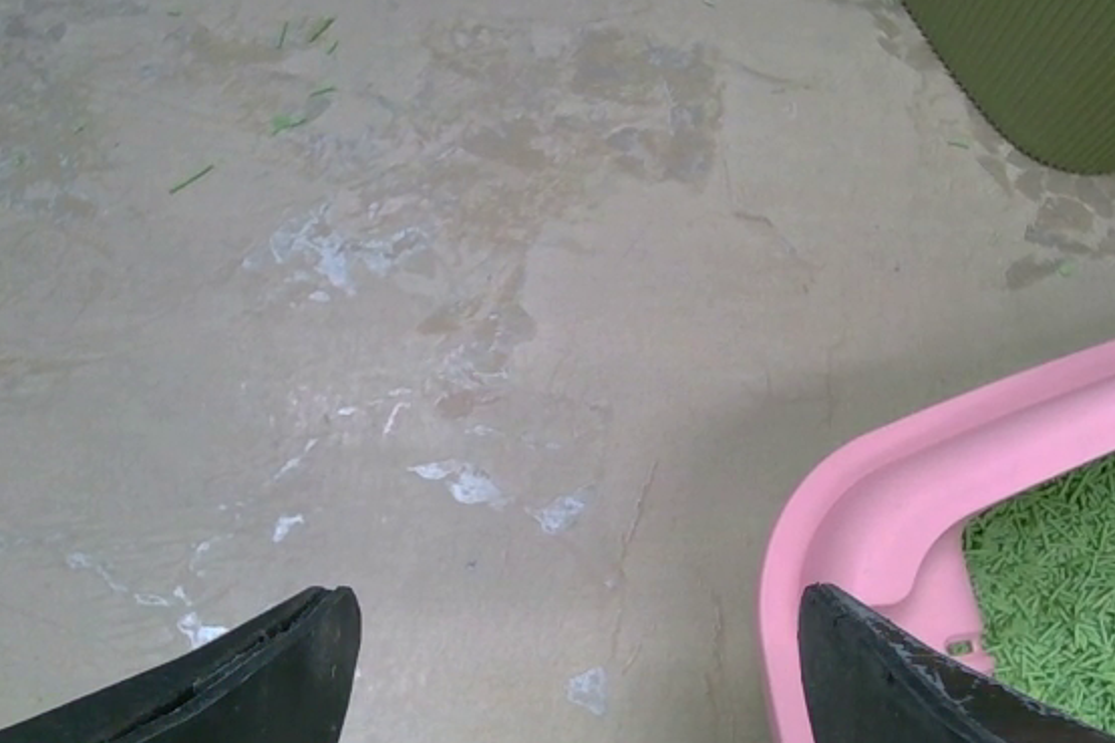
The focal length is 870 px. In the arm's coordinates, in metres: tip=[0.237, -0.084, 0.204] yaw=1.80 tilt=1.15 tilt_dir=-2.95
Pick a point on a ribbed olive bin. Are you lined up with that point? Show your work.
Ribbed olive bin: pixel (1107, 59)
Spot straight below the gripper: (547, 683)
Gap right in the picture ~ 0.222 m
Gap up in the picture ~ 0.250 m
Picture right, in the arm's axes = (cos(yaw), sin(yaw)) = (cos(1.80), sin(1.80)) = (-0.227, 0.974)
Picture up, in the arm's axes = (-sin(yaw), cos(yaw)) = (-0.974, -0.227)
Move = gap right * picture right + gap up * picture up = 0.222 * (-0.227, 0.974) + 0.250 * (-0.974, -0.227) = (-0.294, 0.159) m
Target = tip + move = (0.237, -0.084) + (-0.294, 0.159) = (-0.057, 0.075) m
Length of the move = sqrt((-0.294)**2 + 0.159**2) = 0.334 m
Lined up (within 0.02 m)? 0.334 >= 0.02, so no
